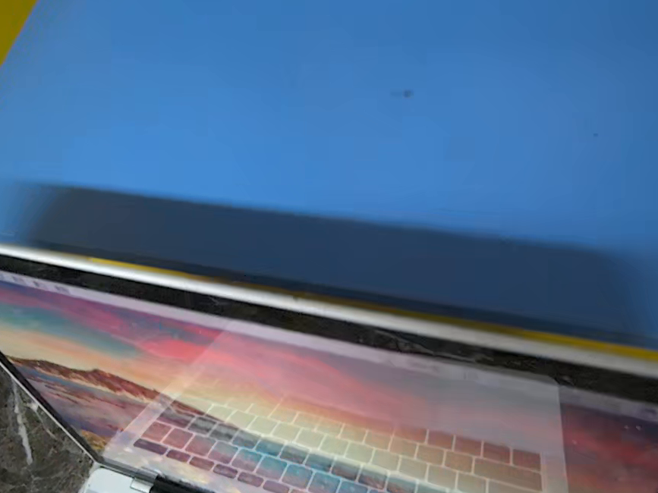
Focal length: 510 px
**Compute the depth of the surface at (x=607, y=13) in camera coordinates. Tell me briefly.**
About 24.0 cm.

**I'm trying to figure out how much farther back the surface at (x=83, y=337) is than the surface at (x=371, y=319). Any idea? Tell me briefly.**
Roughly 6.7 cm.

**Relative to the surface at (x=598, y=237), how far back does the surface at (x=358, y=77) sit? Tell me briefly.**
That's about 6.1 cm.

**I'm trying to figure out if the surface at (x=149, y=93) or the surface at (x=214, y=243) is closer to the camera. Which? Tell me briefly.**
That's the surface at (x=214, y=243).

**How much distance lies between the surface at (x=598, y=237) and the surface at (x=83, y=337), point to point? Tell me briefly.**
I get 20.7 cm.

